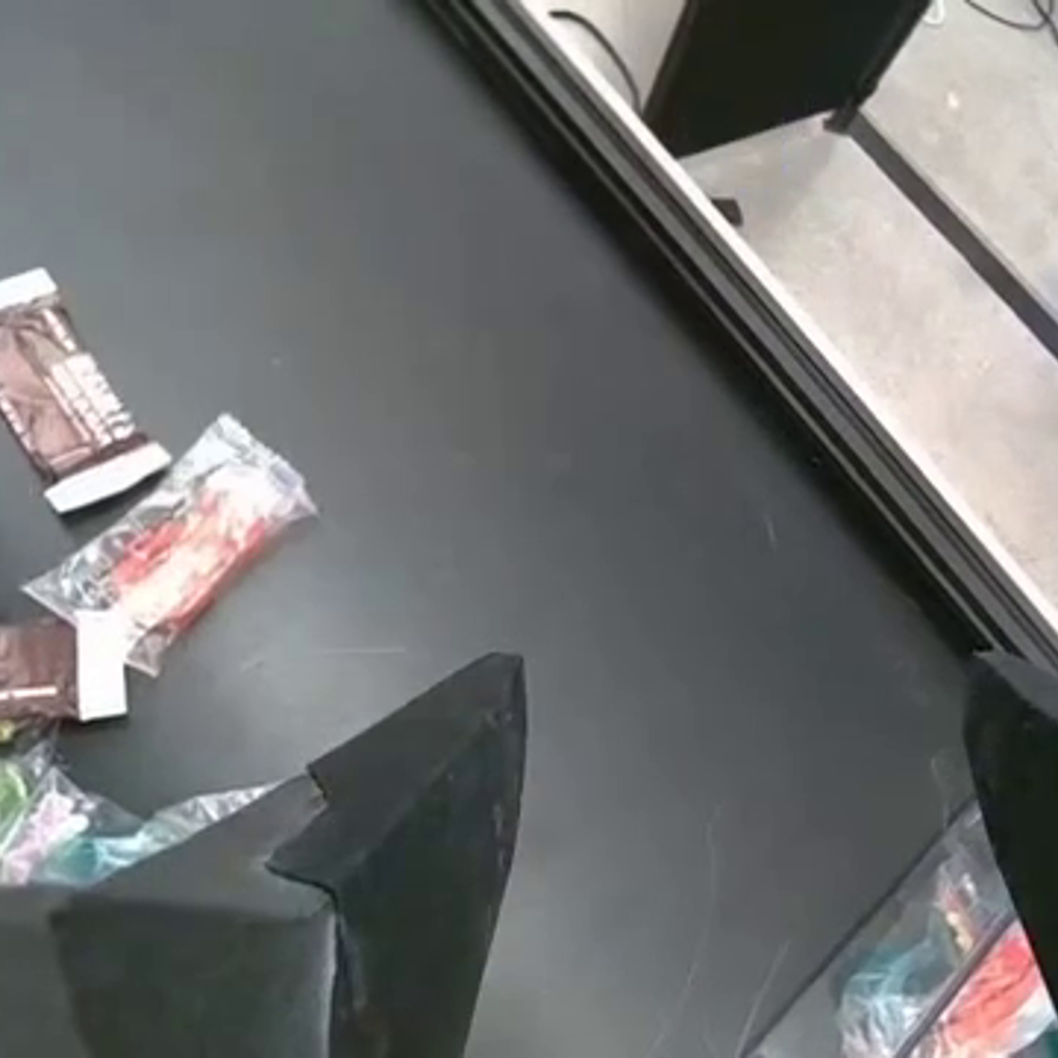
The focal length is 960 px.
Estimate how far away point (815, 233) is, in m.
1.650
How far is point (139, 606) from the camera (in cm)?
25.0
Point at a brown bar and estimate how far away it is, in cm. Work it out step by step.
Location: (4, 324)
Opposite edges: (3, 414), (92, 356)
Apparent span = sqrt((92 - 3)^2 + (414 - 356)^2) = 106 px
Physical span ≈ 2.8 cm
Distance from the camera = focal length * physical span / apparent span = 960 * 2.8 / 106 = 25.4 cm
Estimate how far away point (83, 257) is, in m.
0.293
